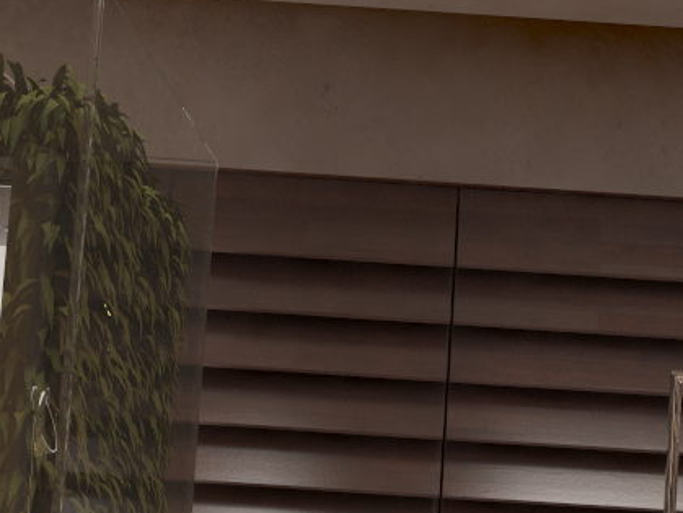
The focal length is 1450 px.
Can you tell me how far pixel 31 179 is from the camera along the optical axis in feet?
7.72

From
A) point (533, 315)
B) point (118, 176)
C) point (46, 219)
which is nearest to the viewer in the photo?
point (46, 219)

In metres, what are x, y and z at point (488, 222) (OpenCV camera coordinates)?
(0.49, -0.11, 4.84)

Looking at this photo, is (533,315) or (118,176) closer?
(118,176)

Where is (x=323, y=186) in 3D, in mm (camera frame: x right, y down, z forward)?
(-59, -235, 4939)

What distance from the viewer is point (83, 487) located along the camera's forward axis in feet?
8.01

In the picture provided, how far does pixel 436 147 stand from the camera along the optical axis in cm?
487

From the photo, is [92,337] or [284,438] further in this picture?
[284,438]

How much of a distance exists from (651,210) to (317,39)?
1.27m

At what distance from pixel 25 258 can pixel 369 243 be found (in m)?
2.52

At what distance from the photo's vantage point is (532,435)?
15.3 ft

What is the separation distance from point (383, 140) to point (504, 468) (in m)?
1.17

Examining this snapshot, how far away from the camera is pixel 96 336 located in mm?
2483

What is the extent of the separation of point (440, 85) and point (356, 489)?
54.4 inches

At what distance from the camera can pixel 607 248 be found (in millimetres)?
4771

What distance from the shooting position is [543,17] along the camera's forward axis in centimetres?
465

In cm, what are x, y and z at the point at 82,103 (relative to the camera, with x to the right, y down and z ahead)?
(-41, -24, 237)

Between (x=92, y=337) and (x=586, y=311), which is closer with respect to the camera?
(x=92, y=337)

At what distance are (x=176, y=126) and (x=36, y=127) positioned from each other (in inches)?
32.2

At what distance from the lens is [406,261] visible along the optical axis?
15.6ft

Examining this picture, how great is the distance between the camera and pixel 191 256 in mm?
3468

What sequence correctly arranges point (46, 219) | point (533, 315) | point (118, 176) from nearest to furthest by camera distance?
point (46, 219) < point (118, 176) < point (533, 315)

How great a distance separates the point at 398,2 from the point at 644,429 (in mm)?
1588
